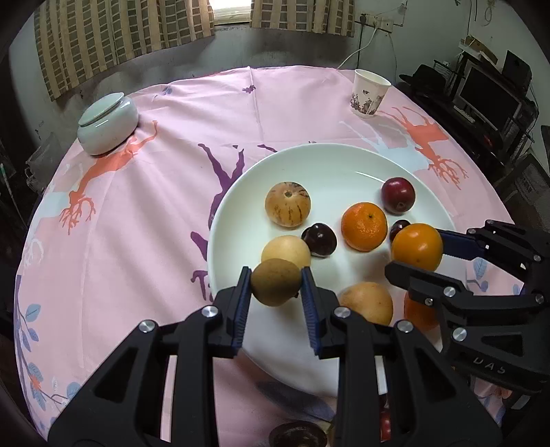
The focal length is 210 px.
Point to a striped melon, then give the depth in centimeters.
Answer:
(288,204), 18.0 centimeters

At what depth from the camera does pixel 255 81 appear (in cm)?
40.8

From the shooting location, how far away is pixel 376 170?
23.3 cm

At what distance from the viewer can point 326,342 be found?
0.220 ft

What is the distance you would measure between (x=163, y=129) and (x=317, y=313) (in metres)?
0.362

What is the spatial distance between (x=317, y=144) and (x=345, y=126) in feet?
0.441

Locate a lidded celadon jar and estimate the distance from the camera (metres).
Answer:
[107,124], 0.255 metres

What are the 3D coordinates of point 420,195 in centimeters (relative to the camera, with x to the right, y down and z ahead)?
(17.6, -2.8, 21.1)

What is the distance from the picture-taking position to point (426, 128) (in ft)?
1.071

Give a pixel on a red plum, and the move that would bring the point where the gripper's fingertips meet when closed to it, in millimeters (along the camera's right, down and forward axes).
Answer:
(398, 194), offset (129, -59, 63)

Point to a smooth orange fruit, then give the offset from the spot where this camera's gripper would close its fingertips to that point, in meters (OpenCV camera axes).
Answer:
[417, 247], offset (0.089, -0.017, -0.021)

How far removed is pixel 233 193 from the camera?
190 mm

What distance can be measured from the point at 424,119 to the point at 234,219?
1.515ft

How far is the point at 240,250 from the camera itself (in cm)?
17.8

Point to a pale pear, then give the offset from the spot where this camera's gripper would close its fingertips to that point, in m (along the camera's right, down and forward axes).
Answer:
(286, 250), offset (0.009, -0.011, 0.024)

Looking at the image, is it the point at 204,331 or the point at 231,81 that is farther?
the point at 231,81

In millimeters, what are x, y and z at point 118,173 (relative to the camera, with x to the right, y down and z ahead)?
(-240, -69, 255)

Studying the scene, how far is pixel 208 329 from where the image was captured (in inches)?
2.75

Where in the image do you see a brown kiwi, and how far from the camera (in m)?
[275,282], 0.108 m

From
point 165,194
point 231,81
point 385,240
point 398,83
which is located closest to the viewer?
point 385,240

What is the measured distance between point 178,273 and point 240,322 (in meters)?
0.122

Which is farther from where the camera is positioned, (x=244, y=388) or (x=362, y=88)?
(x=362, y=88)

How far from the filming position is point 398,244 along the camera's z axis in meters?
0.122
